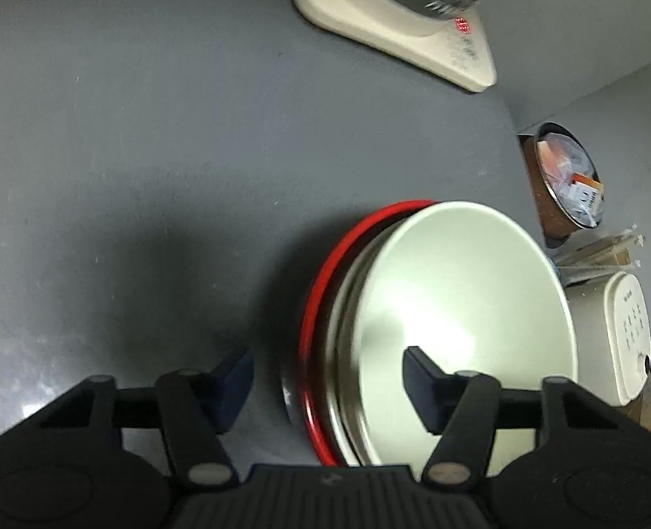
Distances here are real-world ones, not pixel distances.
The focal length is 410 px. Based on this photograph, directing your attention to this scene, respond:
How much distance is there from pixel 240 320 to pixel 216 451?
165 mm

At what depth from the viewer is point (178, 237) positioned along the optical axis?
22.1 centimetres

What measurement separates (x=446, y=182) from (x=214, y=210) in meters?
0.198

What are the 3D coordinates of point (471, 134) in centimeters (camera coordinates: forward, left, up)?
(36.2, -14.0, 12.4)

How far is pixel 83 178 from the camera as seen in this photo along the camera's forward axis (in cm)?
20.0

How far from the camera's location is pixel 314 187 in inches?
10.61

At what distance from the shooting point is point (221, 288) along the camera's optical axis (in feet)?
0.747

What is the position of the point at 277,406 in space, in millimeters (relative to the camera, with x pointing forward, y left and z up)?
(229, 28, -83)

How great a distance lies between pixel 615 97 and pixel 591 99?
6.5cm

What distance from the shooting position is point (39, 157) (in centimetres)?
18.8

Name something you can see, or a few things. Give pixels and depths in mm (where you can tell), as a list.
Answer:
- red bowl (313,308)
- grey bench (143,121): 222 mm
- pale bowl (467,308): 220 mm

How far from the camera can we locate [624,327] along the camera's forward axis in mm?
471

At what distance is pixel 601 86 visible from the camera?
0.723 metres

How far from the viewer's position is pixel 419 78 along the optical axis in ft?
1.131

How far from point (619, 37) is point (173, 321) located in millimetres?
854

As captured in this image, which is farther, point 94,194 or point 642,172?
point 642,172

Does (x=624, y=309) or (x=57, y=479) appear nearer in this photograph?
(x=57, y=479)

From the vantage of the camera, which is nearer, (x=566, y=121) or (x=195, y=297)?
(x=195, y=297)
